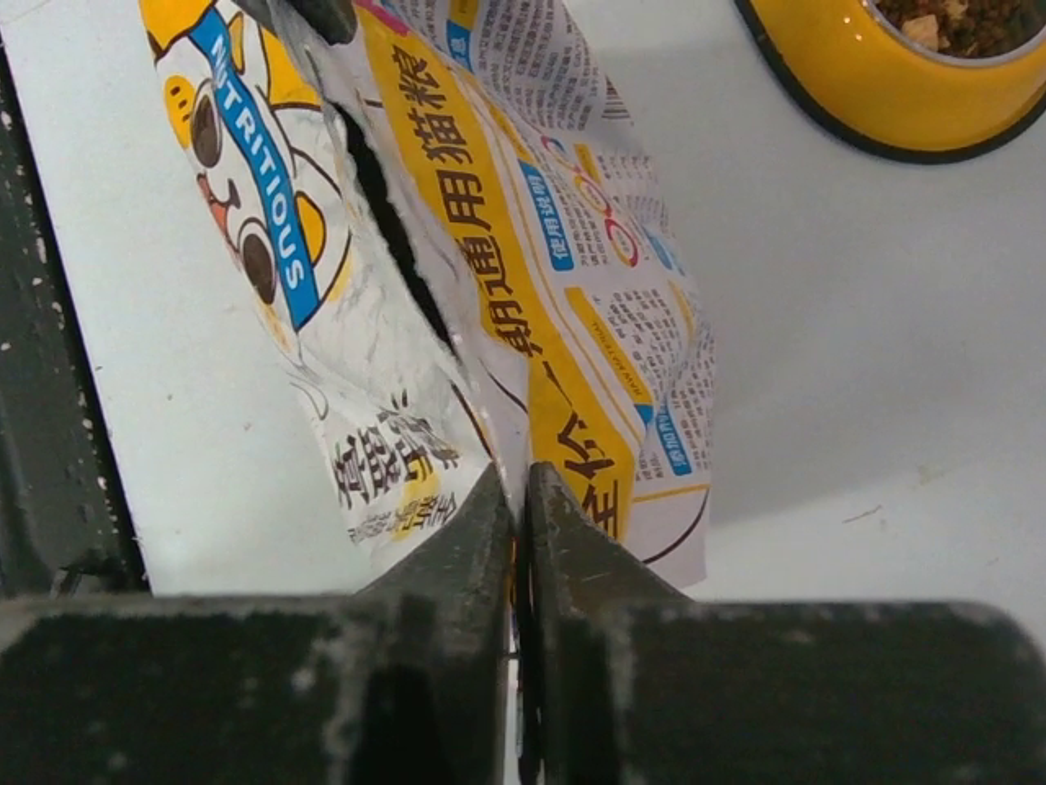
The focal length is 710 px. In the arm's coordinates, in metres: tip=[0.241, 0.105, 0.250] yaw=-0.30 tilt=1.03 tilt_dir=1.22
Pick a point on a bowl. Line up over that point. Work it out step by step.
Bowl: at (917, 105)
Going straight down, the gripper lands at: (485, 487)
Gap right in the image ≈ 0.251 m
Gap up in the image ≈ 0.219 m
Image right, in the arm's axes = (cos(yaw), sin(yaw)) = (cos(-0.30), sin(-0.30)) = (0.955, -0.296)
Image up, in the arm's axes = (-sin(yaw), cos(yaw)) = (0.296, 0.955)
Move = gap right × image right + gap up × image up = 0.251 × (0.955, -0.296) + 0.219 × (0.296, 0.955) = (0.305, 0.135) m
Target = tip + move = (0.241, 0.105) + (0.305, 0.135) = (0.546, 0.240) m
Distance to move = √(0.305² + 0.135²) = 0.334 m
Already lined up (within 0.02 m)? 0.334 ≥ 0.02, so no
